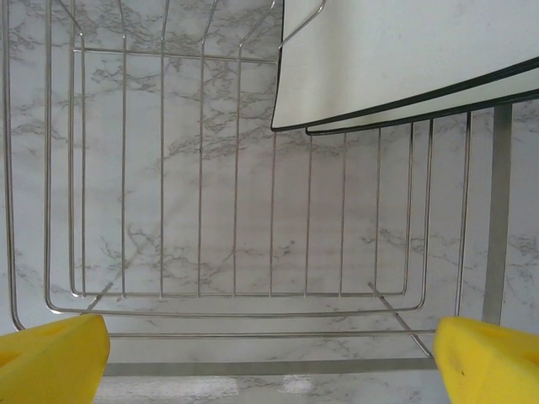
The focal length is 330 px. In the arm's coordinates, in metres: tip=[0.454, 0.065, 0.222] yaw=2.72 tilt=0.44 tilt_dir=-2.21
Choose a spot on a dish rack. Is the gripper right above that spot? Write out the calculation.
Dish rack: at (202, 168)
Going straight down, the gripper lands at: (249, 245)
Offset right in the image: about -0.042 m
Offset up in the image: about 0.069 m
Image right, in the arm's axes = (cos(yaw), sin(yaw)) = (cos(2.72), sin(2.72)) = (-0.912, 0.409)
Image up, in the arm's axes = (-sin(yaw), cos(yaw)) = (-0.409, -0.912)
Move = offset right * image right + offset up * image up = -0.042 * (-0.912, 0.409) + 0.069 * (-0.409, -0.912) = (0.010, -0.080) m
New position = tip + move = (0.454, 0.065) + (0.010, -0.080) = (0.464, -0.015) m
Distance to move = sqrt(0.010^2 + (-0.080)^2) = 0.081 m
Lined up (within 0.02 m)? 0.081 >= 0.02, so no
